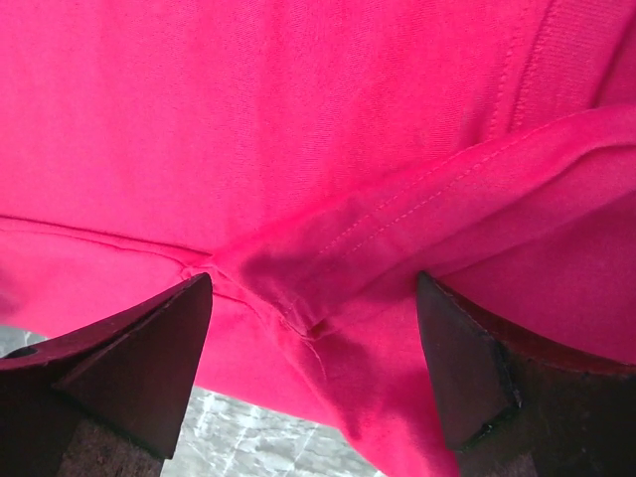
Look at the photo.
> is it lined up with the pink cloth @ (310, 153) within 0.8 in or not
No
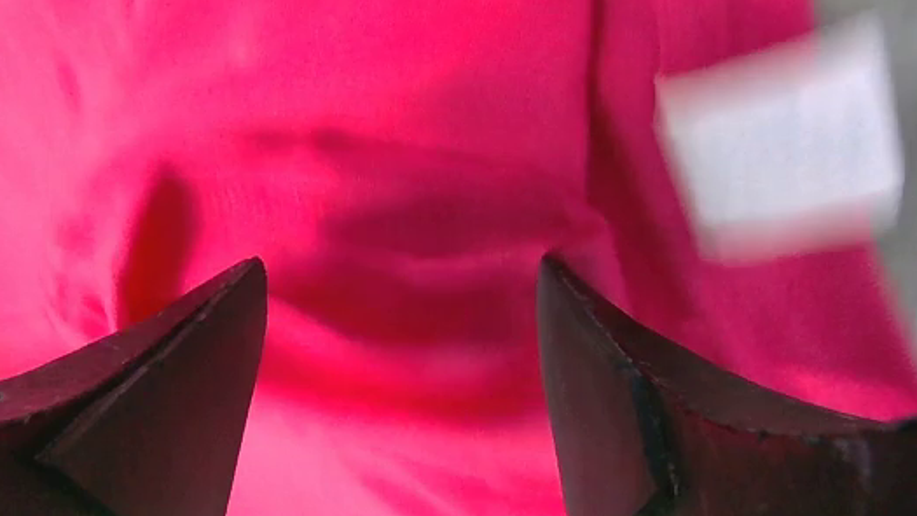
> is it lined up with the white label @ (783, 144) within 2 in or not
No
